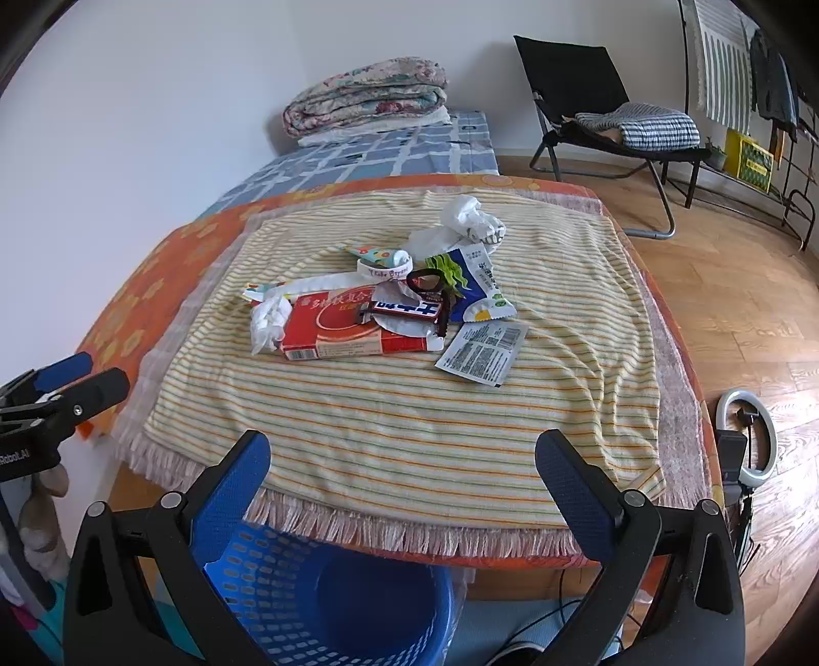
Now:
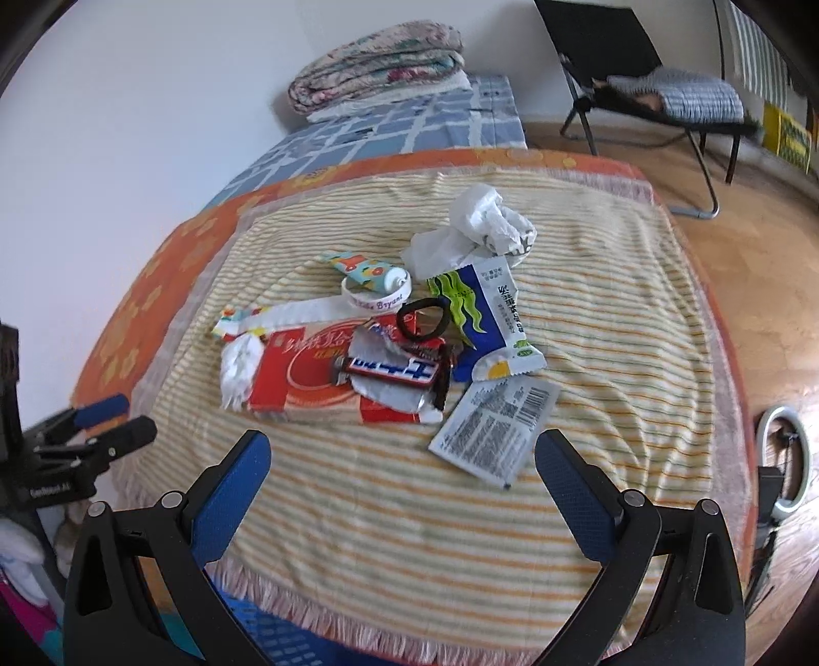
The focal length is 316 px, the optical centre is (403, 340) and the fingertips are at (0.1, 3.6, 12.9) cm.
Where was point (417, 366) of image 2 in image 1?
[425, 306]
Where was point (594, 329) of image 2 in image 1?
[551, 294]
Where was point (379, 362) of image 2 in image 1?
[396, 304]
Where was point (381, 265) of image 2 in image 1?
[387, 251]
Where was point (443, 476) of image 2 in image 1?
[448, 385]
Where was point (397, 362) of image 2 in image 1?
[411, 304]
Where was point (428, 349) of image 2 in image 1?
[433, 294]
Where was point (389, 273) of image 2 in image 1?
[396, 254]
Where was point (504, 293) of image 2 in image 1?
[483, 268]
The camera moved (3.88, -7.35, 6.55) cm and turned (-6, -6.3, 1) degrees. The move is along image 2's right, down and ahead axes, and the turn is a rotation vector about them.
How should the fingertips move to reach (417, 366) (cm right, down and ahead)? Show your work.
Same point in image 1: (425, 306)
Lens distortion: small
With the camera's turn undone = (425, 306) rotated by (6, 6.3, -1) degrees = (460, 271)
Parallax in y = 271 - 366 = -95 px
Pixels from centre = 271 - 340 = -69 px
Depth = (focal length * move down - pixels from centre * move ahead) / parallax = (316 * (-7.35) - (-69) * 6.55) / (-95) = (-2322.6 - (-451.95)) / (-95) = -1870.65 / (-95) = 19.7 cm
Right of the camera = (x - centre x) * depth / focal length = (417 - 403) * 19.7 / 316 = 0.9 cm
Down from the camera = (y - centre y) * depth / focal length = (366 - 340) * 19.7 / 316 = 1.6 cm
From the fingertips = (right, down, depth) - fingertips = (0.9, 1.6, 19.7) - (0.1, 3.6, 12.9) = (0.8, -2.0, 6.8) cm
Between the fingers? no
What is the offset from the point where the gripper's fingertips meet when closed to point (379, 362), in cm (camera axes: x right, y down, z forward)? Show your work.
Same point in image 1: (396, 304)
Lens distortion: small
With the camera's turn undone = (396, 304) rotated by (6, 6.3, -1) degrees = (430, 270)
Parallax in y = 270 - 362 = -92 px
Pixels from centre = 270 - 340 = -70 px
Depth = (focal length * move down - pixels from centre * move ahead) / parallax = (316 * (-7.35) - (-70) * 6.55) / (-92) = (-2322.6 - (-458.5)) / (-92) = -1864.1 / (-92) = 20.3 cm
Right of the camera = (x - centre x) * depth / focal length = (379 - 403) * 20.3 / 316 = -1.5 cm
Down from the camera = (y - centre y) * depth / focal length = (362 - 340) * 20.3 / 316 = 1.4 cm
From the fingertips = (right, down, depth) - fingertips = (-1.5, 1.4, 20.3) - (0.1, 3.6, 12.9) = (-1.6, -2.2, 7.4) cm
Between the fingers? no
